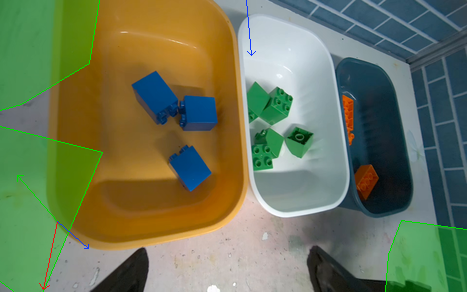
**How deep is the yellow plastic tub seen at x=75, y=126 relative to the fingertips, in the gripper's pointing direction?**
3.3 inches

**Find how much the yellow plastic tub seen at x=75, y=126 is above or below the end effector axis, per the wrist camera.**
1.8 inches up

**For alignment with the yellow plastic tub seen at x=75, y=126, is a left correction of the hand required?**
yes

